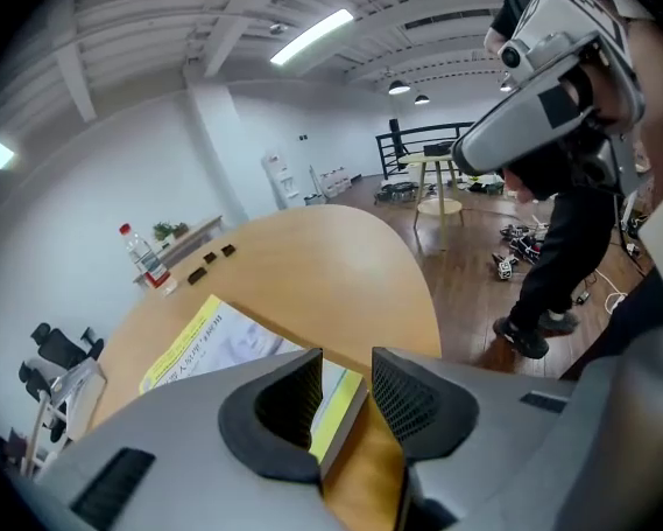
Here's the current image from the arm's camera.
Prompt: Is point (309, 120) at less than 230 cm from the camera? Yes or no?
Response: no

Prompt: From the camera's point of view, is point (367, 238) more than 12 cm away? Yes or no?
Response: yes

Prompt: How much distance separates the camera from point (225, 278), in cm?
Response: 34.9 cm

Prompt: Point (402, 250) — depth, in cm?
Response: 22.8 cm

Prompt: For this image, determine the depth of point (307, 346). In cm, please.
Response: 16.2 cm

